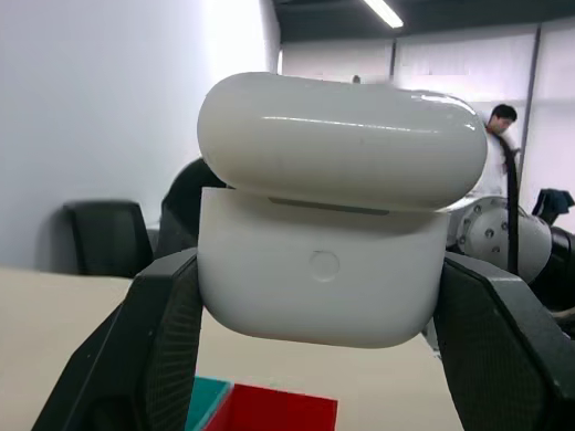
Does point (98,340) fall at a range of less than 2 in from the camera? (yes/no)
no

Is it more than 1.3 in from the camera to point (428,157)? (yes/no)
yes

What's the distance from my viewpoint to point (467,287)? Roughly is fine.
3 in

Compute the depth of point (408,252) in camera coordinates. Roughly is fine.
3 in

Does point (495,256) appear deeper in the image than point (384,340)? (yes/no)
yes

